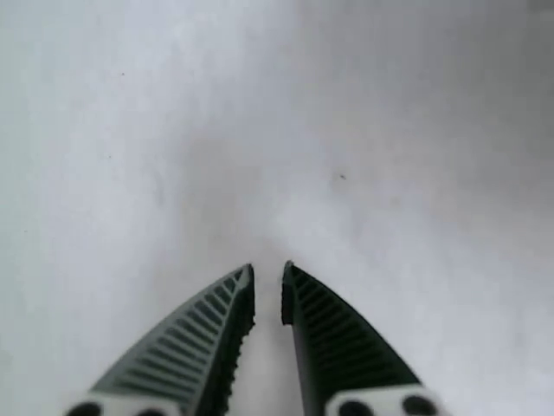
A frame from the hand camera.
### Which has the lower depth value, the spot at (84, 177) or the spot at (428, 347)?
Looks like the spot at (428, 347).

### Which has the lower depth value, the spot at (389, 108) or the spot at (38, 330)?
Looks like the spot at (389, 108).

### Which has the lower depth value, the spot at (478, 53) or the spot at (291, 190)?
Looks like the spot at (478, 53).

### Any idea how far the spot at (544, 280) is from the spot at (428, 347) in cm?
They're about 4 cm apart.

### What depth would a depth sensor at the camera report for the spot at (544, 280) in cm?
Roughly 11 cm.

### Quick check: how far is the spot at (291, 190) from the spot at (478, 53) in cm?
That's roughly 7 cm.

